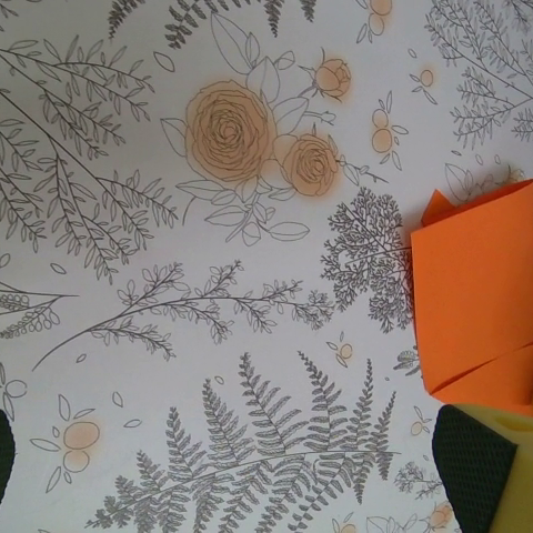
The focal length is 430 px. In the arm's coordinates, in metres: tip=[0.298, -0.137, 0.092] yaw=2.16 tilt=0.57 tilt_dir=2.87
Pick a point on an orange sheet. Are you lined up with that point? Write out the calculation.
Orange sheet: pixel (474, 250)
Where the gripper would land: (129, 341)
Error right in the picture: about 0.185 m
Error up in the picture: about 0.029 m
Picture right, in the arm's axes = (cos(yaw), sin(yaw)) = (cos(2.16), sin(2.16)) = (-0.556, 0.831)
Picture up, in the arm's axes = (-sin(yaw), cos(yaw)) = (-0.831, -0.556)
Move = error right * picture right + error up * picture up = 0.185 * (-0.556, 0.831) + 0.029 * (-0.831, -0.556) = (-0.127, 0.138) m
Goal = tip + move = (0.298, -0.137) + (-0.127, 0.138) = (0.171, 0.001) m
Length of the move = sqrt((-0.127)^2 + 0.138^2) = 0.188 m
Lined up (within 0.02 m)? 0.188 >= 0.02, so no
